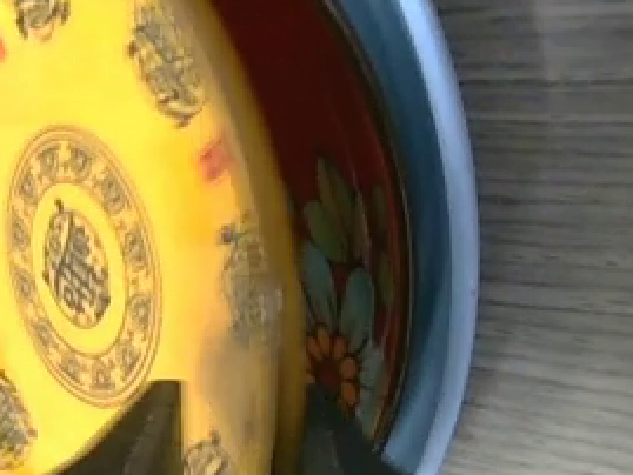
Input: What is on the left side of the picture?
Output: It is a yellow plate with dark ornate patterns.
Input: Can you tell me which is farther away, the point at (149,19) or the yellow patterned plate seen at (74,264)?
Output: yellow patterned plate seen at (74,264)
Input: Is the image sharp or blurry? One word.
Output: Blurry
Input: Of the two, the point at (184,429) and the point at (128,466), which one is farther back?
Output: point at (184,429)
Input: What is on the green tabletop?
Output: The tabletop is grey, with stacked dishes on it.
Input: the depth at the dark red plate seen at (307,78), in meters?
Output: 0.132
